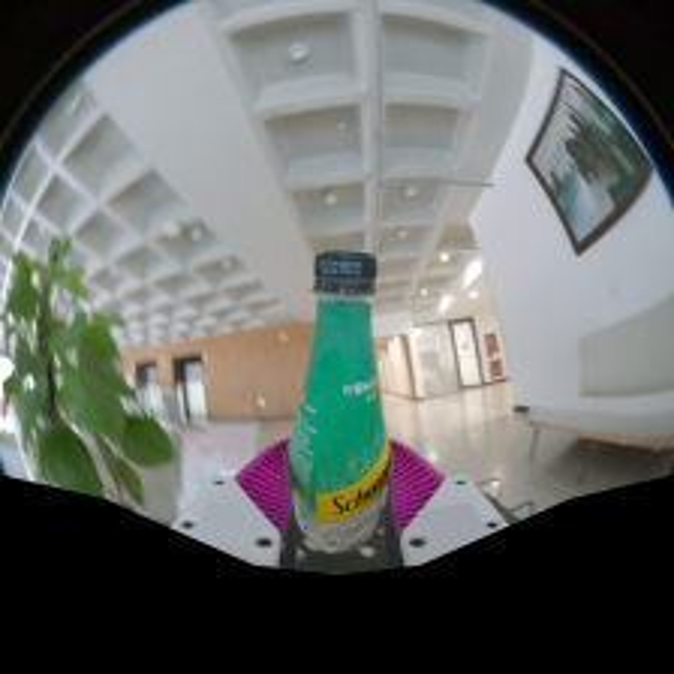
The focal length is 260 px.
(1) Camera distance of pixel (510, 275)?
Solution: 268.2 cm.
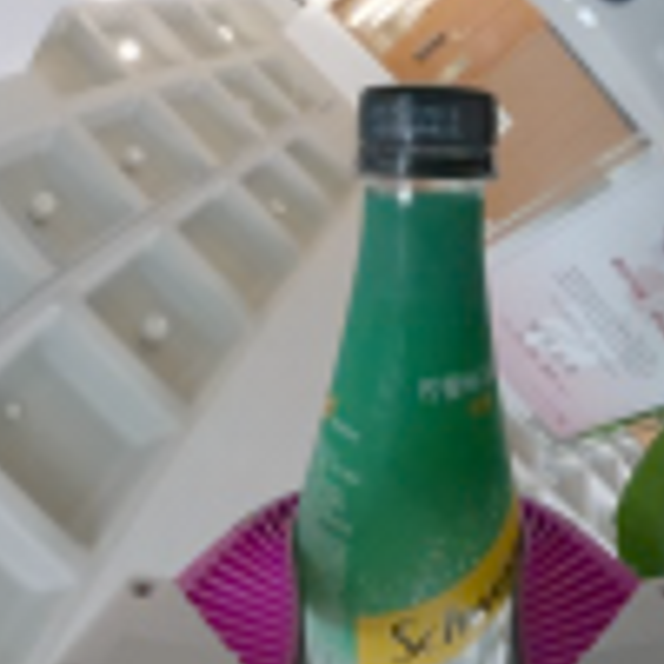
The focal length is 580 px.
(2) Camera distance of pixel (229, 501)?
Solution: 293.3 cm.
